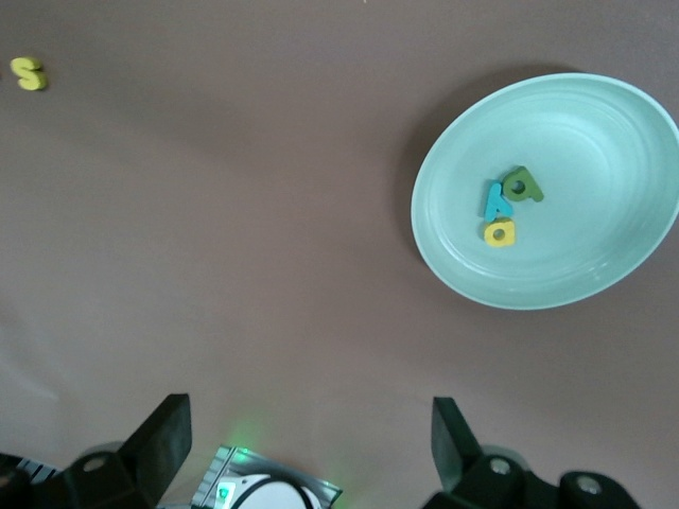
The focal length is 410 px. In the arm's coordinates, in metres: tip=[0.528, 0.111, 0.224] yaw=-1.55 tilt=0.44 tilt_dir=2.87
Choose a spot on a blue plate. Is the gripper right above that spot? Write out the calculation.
Blue plate: at (595, 140)
Spot straight below the gripper: (361, 192)
Gap right in the image ≈ 0.177 m
Gap up in the image ≈ 0.053 m
Image right, in the arm's axes = (cos(yaw), sin(yaw)) = (cos(-1.55), sin(-1.55)) = (0.021, -1.000)
Image up, in the arm's axes = (-sin(yaw), cos(yaw)) = (1.000, 0.021)
Move = gap right × image right + gap up × image up = 0.177 × (0.021, -1.000) + 0.053 × (1.000, 0.021) = (0.057, -0.176) m
Goal = tip + move = (0.528, 0.111) + (0.057, -0.176) = (0.585, -0.065) m
Length of the move = √(0.057² + (-0.176)²) = 0.185 m
Lined up (within 0.02 m)? 0.185 ≥ 0.02, so no
